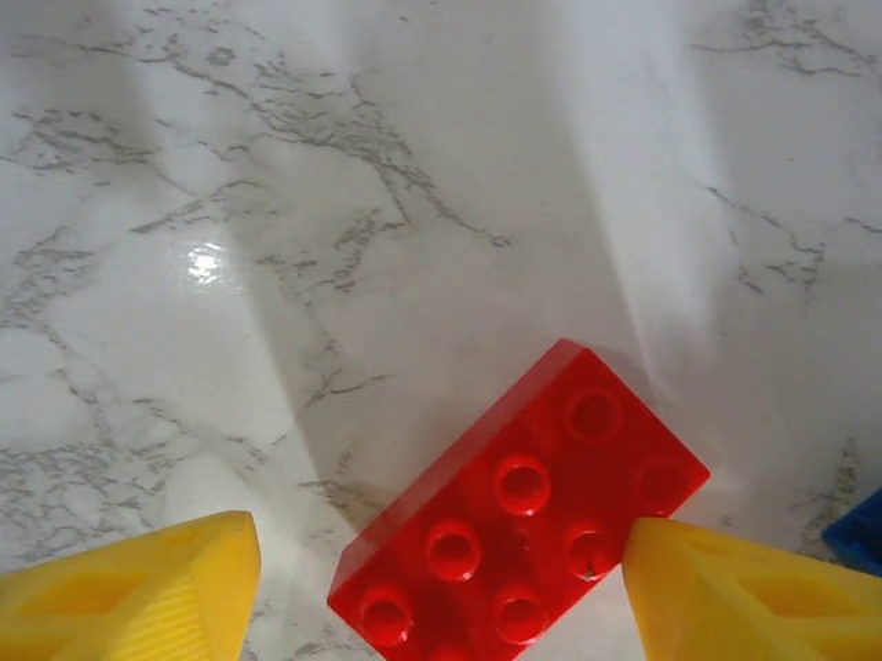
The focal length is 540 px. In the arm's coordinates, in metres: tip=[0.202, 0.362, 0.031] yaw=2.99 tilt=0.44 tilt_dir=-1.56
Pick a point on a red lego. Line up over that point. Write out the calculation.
Red lego: pixel (525, 508)
Where the gripper would land: (444, 544)
Error right in the image: about 0.014 m
Error up in the image: about 0.007 m
Image right, in the arm's axes = (cos(yaw), sin(yaw)) = (cos(2.99), sin(2.99)) = (-0.989, 0.151)
Image up, in the arm's axes = (-sin(yaw), cos(yaw)) = (-0.151, -0.989)
Move = error right * image right + error up * image up = 0.014 * (-0.989, 0.151) + 0.007 * (-0.151, -0.989) = (-0.015, -0.005) m
Goal = tip + move = (0.202, 0.362) + (-0.015, -0.005) = (0.187, 0.357) m
Length of the move = sqrt((-0.015)^2 + (-0.005)^2) = 0.016 m
Lined up before moving (within 0.02 m)? 0.016 < 0.02, so yes
